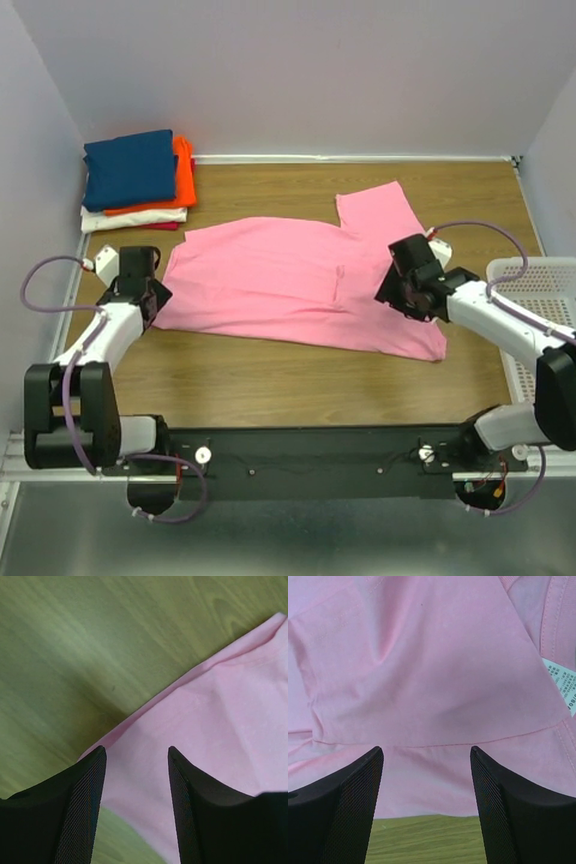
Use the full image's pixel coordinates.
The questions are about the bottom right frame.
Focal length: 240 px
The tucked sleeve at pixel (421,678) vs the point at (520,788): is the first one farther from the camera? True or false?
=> True.
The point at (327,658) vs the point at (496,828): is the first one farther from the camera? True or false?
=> True.
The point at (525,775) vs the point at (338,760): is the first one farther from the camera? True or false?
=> False.
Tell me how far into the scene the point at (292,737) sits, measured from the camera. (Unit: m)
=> 0.246 m.
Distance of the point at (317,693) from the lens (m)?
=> 0.221 m.
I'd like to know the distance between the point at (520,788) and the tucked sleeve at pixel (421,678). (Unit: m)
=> 0.132 m.
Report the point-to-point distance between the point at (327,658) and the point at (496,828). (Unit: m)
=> 0.194 m.
